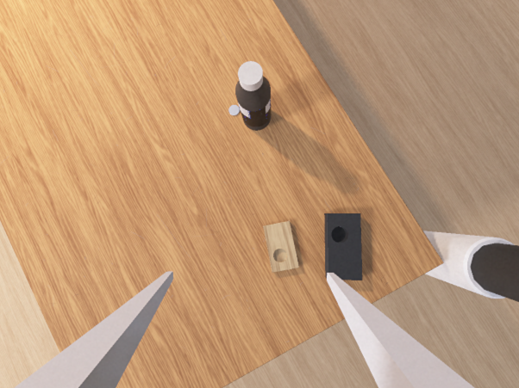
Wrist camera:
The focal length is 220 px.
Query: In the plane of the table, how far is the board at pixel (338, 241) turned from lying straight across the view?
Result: 90°.
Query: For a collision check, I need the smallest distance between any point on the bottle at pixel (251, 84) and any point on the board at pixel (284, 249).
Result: 163 millimetres.
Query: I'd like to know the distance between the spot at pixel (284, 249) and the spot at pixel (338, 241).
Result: 88 millimetres.
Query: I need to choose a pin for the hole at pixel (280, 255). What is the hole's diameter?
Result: 22 millimetres.
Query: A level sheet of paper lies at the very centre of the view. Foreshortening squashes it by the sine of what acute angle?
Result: 83°.
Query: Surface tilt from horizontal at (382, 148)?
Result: 0°.
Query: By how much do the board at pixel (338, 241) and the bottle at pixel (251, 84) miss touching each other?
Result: 178 millimetres.
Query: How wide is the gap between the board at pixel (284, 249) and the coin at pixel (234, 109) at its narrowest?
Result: 199 millimetres.
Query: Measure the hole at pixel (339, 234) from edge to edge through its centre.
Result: 26 millimetres.
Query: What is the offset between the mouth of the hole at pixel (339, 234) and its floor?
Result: 14 millimetres.
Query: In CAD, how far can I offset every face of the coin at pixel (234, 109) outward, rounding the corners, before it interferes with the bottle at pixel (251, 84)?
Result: 8 millimetres.
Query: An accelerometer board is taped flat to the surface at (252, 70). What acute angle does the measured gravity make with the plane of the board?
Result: 90°.
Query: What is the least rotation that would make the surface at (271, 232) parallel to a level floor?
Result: 0°.
